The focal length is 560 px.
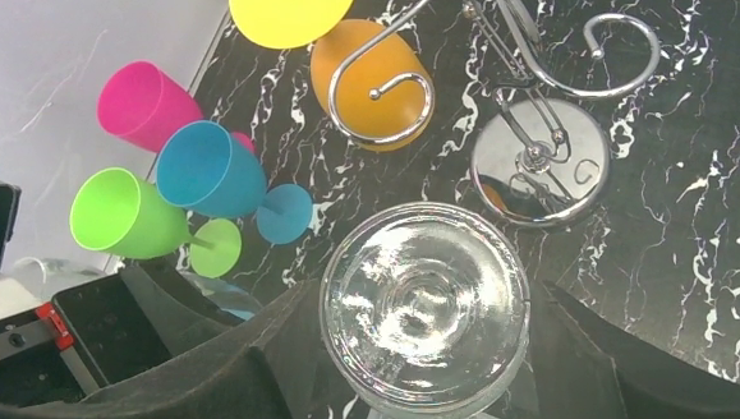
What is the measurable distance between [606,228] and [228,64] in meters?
0.548

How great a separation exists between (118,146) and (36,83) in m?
0.132

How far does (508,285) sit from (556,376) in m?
0.040

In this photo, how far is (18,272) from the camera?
55.9 cm

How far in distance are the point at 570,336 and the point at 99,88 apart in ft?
2.565

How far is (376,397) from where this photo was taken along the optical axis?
139 millimetres

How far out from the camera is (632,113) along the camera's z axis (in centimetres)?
54.7

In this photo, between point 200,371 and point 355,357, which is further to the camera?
point 355,357

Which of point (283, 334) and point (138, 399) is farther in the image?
point (283, 334)

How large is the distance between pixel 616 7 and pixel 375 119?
14.43 inches

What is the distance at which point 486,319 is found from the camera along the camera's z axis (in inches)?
5.73

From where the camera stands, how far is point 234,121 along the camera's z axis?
2.480ft

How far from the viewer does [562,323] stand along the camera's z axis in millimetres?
104

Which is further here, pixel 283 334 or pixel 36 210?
pixel 36 210

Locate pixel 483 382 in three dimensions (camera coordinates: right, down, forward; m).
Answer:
(0.029, 0.043, 0.136)

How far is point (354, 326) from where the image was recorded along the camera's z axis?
14.6cm

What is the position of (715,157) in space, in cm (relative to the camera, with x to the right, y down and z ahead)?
(33.5, -5.1, 50.2)

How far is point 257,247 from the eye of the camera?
2.233 ft

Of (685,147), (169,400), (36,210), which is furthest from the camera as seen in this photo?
(36,210)

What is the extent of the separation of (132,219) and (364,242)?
50.7 cm

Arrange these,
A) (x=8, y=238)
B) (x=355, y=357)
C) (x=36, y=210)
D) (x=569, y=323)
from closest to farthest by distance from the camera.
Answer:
(x=569, y=323), (x=355, y=357), (x=8, y=238), (x=36, y=210)

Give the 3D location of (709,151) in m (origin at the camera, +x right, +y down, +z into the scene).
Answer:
(0.332, -0.057, 0.505)

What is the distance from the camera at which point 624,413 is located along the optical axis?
70mm
